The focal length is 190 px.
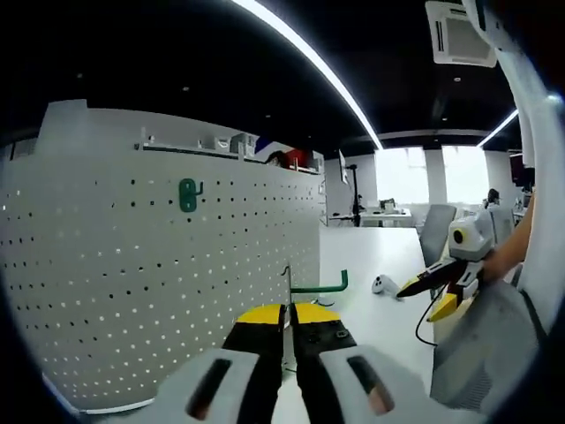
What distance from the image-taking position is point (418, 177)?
4.481 metres

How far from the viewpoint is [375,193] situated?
5.144m

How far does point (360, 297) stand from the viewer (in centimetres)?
51.3

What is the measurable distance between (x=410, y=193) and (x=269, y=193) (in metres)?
5.748

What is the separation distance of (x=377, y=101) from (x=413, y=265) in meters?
3.491

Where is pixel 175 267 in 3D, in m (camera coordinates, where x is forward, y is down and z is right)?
(0.208, 0.067, -0.144)

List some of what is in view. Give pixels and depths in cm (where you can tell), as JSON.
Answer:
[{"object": "green hook assembly", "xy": [318, 290]}, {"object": "white perforated mounting plate", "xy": [159, 265], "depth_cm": 19.0}]

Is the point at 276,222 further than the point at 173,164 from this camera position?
Yes

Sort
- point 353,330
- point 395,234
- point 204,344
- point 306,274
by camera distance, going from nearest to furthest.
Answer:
point 204,344 → point 353,330 → point 306,274 → point 395,234

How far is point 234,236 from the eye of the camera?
29.1cm

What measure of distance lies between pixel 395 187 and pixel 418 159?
1243 millimetres

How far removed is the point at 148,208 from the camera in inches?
7.11

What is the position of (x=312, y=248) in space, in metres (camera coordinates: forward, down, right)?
(0.497, 0.088, 0.073)

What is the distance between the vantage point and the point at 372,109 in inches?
124.75

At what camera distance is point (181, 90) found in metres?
1.868

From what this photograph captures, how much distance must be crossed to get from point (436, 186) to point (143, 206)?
6212mm

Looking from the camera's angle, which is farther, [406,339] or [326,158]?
[326,158]

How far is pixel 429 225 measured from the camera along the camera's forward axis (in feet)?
3.411
